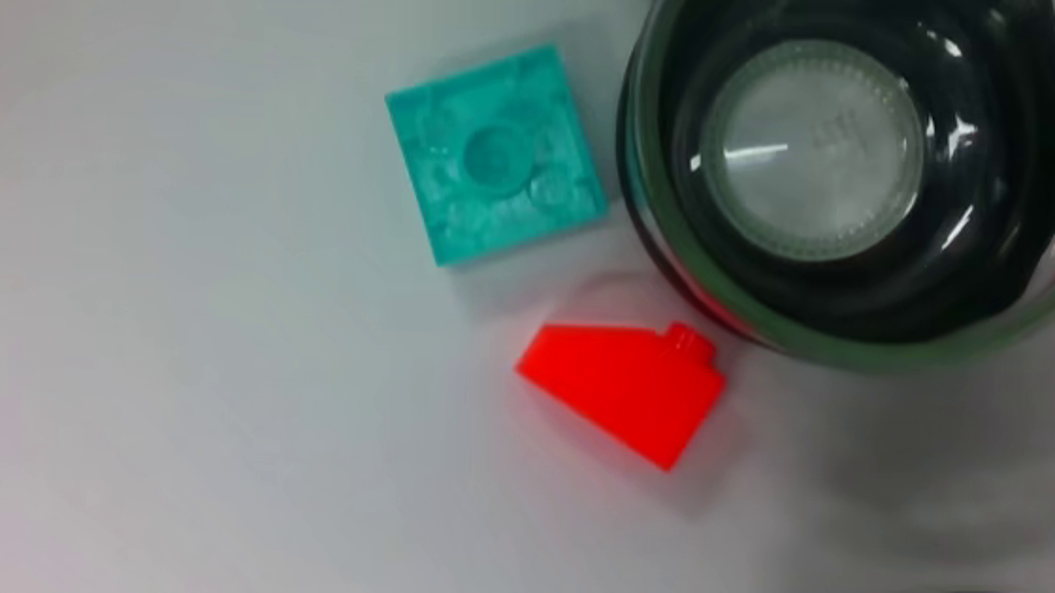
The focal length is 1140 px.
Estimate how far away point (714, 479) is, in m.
0.210
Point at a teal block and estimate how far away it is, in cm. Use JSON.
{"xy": [496, 155], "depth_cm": 20.9}
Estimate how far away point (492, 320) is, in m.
0.211
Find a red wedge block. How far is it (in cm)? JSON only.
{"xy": [628, 386], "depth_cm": 20.4}
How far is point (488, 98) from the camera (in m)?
0.209
